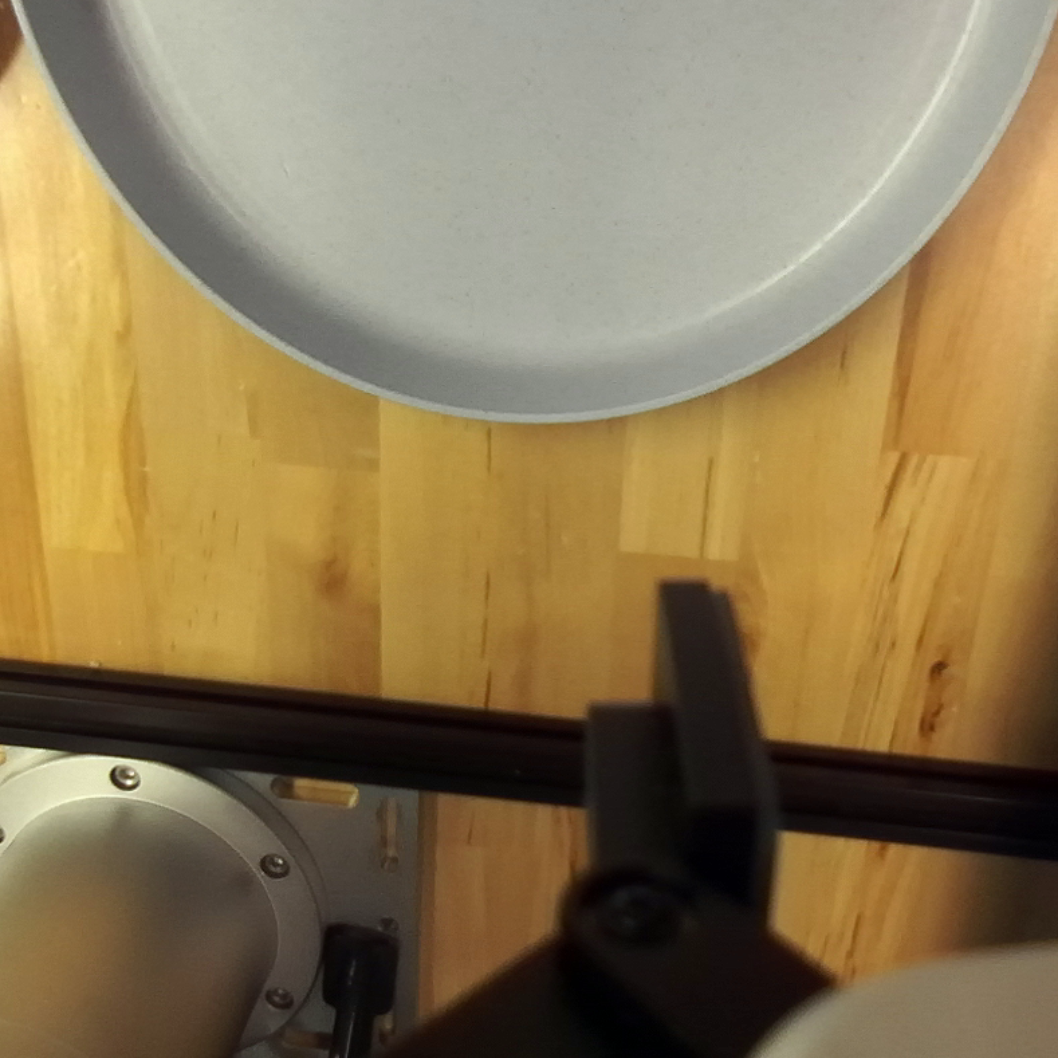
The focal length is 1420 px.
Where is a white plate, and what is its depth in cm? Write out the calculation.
Position in the image: (541, 170)
Edge pixels: (110, 181), (970, 181)
Apparent span = 970 − 110 = 860 px
Real span ≈ 21.4 cm
Distance = focal length × real span / apparent span = 1420 × 21.4 / 860 = 35.3 cm
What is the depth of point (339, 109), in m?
0.36
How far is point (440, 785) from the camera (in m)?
0.44
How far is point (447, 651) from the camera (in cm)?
43.8
